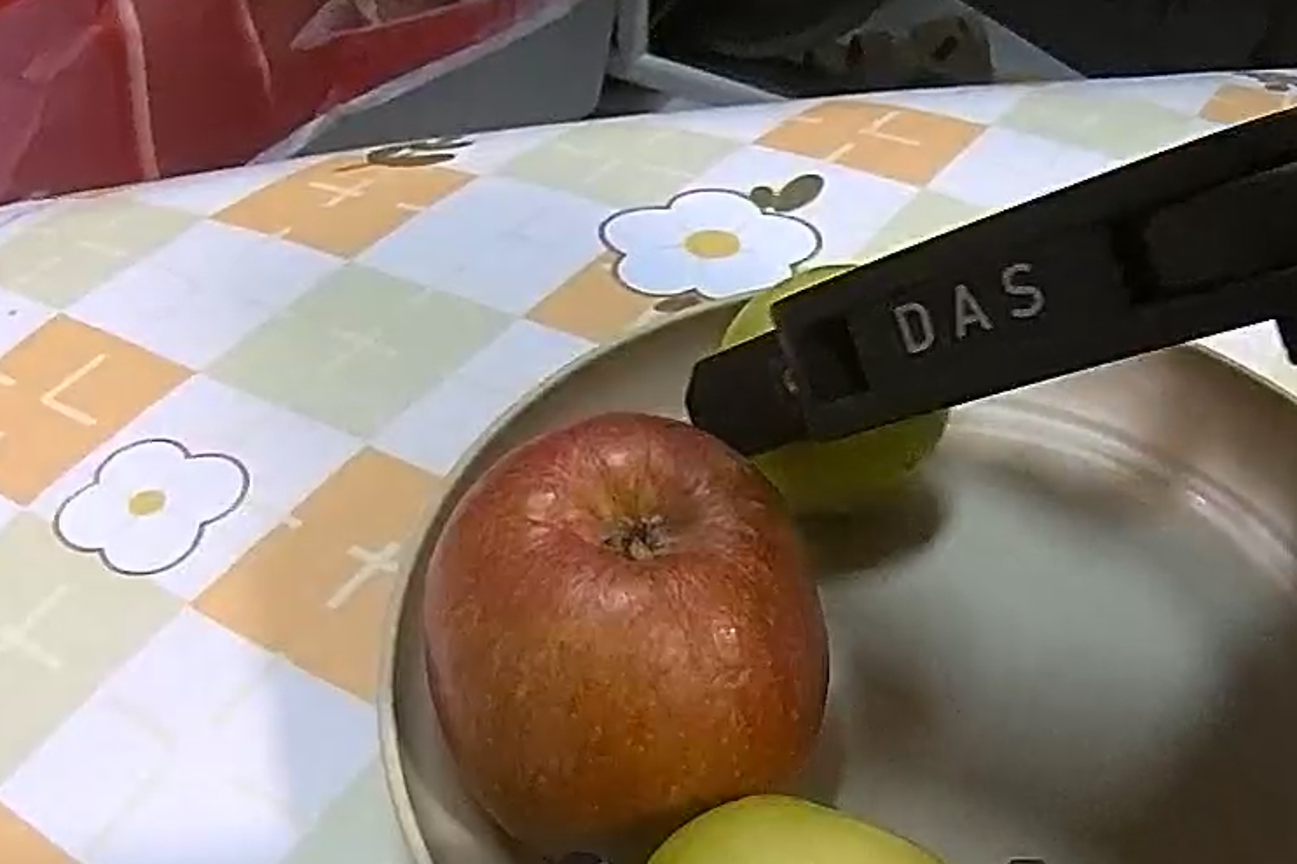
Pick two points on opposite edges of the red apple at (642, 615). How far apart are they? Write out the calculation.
Real size ≈ 5.5 cm
Endpoints: (430, 678), (807, 567)
Size in the image = sqrt((807 - 430)^2 + (678 - 567)^2) = 393 px
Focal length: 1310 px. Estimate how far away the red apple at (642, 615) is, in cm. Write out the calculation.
Distance = focal length * real size / size in the image = 1310 * 5.5 / 393 = 18.3 cm
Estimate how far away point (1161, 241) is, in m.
0.128
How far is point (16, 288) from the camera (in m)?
0.305
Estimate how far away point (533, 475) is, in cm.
17.9
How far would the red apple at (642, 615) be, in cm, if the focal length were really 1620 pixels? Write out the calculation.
Distance = focal length * real size / size in the image = 1620 * 5.5 / 393 = 22.7 cm
